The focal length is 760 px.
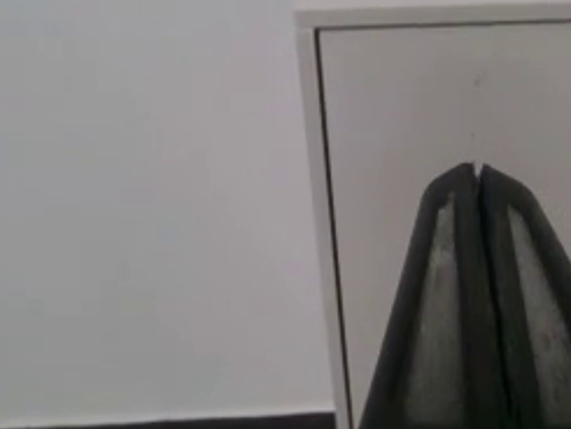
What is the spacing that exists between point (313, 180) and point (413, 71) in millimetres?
91

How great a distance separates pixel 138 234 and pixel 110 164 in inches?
3.81

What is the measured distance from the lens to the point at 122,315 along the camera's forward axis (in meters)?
0.98

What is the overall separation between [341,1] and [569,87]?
139 mm

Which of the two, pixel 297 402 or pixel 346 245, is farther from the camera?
pixel 297 402

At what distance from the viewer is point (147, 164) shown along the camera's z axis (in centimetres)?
83.4

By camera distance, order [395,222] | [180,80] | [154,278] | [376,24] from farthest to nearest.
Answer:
1. [154,278]
2. [180,80]
3. [395,222]
4. [376,24]

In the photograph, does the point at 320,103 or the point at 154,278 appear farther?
the point at 154,278

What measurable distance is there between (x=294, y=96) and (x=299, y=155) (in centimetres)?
7.0

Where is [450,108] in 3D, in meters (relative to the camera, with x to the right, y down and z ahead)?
(0.095, -0.061, 0.429)

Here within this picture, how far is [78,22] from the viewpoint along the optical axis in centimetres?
73.9

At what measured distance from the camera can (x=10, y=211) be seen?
883 mm

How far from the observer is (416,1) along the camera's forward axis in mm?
397

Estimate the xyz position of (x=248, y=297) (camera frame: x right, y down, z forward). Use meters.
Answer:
(-0.042, 0.101, 0.952)

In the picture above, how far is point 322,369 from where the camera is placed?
1.03m

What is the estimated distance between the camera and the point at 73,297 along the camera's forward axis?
0.96m

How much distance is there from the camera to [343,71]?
416 mm

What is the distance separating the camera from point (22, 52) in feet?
2.50

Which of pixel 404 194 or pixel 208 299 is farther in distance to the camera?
pixel 208 299

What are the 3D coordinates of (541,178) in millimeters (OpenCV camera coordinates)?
(161, -23, 461)

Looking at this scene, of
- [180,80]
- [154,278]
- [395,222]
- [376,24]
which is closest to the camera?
[376,24]

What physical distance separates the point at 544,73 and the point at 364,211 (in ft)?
0.45

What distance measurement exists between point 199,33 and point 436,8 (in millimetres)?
382
